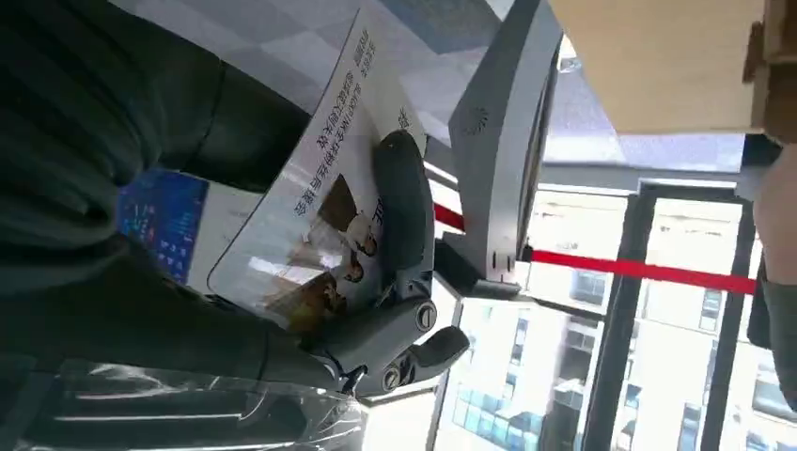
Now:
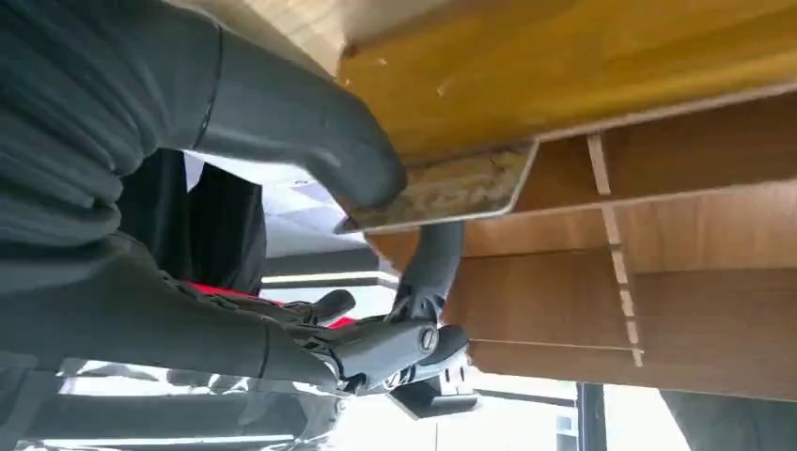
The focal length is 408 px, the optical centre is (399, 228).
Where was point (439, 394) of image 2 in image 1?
[483, 278]
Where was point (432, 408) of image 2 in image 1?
[477, 290]
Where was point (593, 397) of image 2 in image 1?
[624, 315]
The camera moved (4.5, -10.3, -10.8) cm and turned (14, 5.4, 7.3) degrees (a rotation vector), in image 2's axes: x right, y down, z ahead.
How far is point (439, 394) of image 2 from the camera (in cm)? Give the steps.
In image 1: (483, 278)
Lens distortion: small
Without the rotation = (483, 278) rotated by (-14, -5.4, -7.3) degrees = (460, 373)
Disparity in x = 460 − 439 = 21 px
Pixels from centre = 460 − 399 = 61 px
Depth = (focal length × move right − pixels from centre × move ahead) / disparity = (408 × 4.5 − 61 × (-10.8)) / 21 = (1836 − (-658.8)) / 21 = 2494.8 / 21 = 118.8 cm
